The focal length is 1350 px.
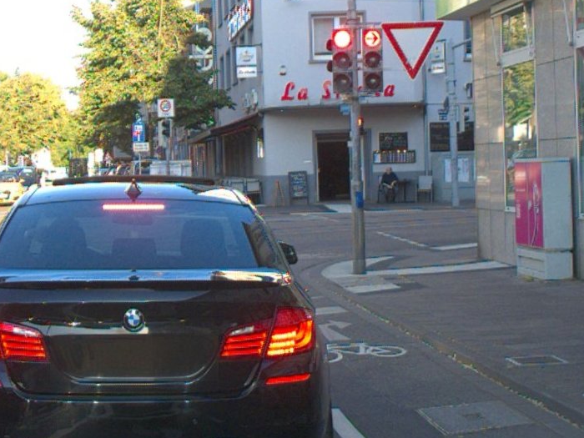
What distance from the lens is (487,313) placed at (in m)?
12.8

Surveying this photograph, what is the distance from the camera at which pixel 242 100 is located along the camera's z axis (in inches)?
2077

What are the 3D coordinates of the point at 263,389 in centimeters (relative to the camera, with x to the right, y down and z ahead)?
(-12, 67, 556)

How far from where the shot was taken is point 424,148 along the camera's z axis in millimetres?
47733

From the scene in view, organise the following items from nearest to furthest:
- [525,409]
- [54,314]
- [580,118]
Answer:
1. [54,314]
2. [525,409]
3. [580,118]

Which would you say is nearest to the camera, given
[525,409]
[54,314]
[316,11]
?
[54,314]

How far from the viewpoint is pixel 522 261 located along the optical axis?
53.9 feet

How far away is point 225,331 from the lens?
557 cm

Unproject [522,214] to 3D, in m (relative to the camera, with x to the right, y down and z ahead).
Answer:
(2.73, -0.05, 16.36)

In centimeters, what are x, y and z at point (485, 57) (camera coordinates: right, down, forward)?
(267, -212, 1888)

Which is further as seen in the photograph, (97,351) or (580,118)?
(580,118)

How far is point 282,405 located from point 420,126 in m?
42.5

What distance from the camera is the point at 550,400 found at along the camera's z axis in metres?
8.43

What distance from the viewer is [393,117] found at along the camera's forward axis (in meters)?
47.5

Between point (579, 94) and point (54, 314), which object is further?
point (579, 94)

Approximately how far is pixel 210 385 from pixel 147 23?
46.2m

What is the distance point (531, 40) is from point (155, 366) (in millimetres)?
12082

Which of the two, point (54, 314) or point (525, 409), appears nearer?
point (54, 314)

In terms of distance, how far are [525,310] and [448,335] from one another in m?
1.58

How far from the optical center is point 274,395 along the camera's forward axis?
18.2 ft

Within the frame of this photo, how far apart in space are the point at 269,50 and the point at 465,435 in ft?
130

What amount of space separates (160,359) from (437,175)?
42526mm

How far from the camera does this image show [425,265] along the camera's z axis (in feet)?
60.4
